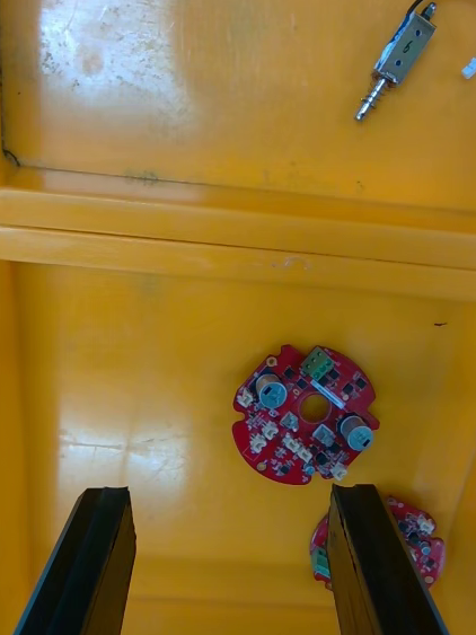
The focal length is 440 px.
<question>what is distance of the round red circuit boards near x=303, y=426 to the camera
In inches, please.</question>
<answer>11.1 inches</answer>
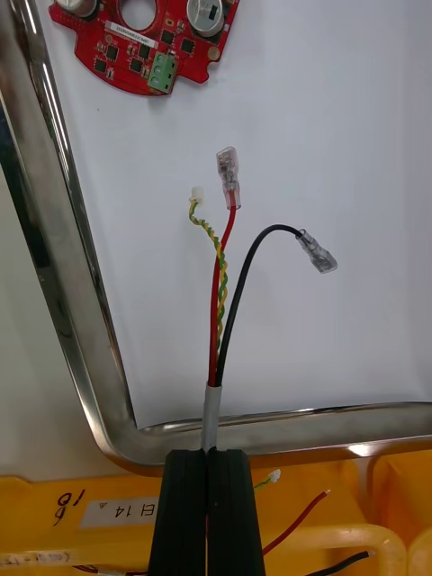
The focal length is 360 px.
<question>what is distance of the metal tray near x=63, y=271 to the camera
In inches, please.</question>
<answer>7.8 inches</answer>
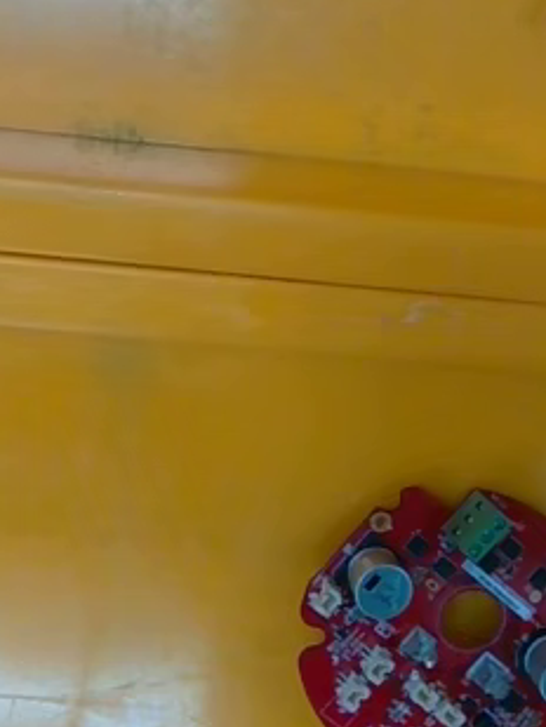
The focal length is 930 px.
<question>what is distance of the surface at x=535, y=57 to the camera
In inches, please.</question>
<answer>9.3 inches</answer>
